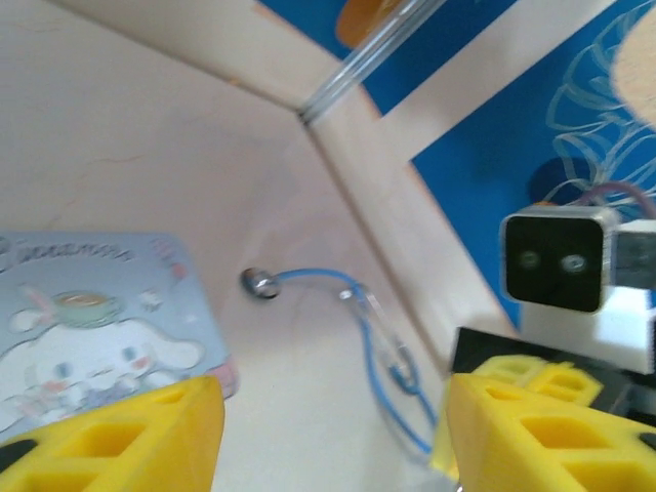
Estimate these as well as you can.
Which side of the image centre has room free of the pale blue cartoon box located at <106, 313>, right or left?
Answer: Right
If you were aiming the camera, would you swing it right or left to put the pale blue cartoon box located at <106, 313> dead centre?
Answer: Left
